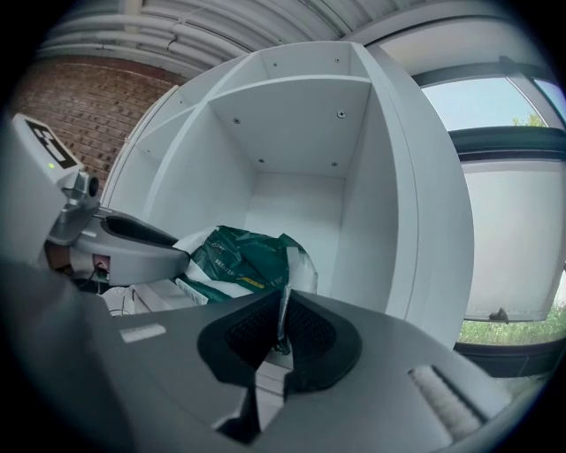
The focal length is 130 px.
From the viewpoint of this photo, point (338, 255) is 10.6 inches away.
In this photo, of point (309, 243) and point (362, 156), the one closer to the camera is point (362, 156).
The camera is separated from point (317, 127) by 7.7 inches.
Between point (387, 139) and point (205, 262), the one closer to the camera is point (387, 139).
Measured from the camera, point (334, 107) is 5.9 inches away.
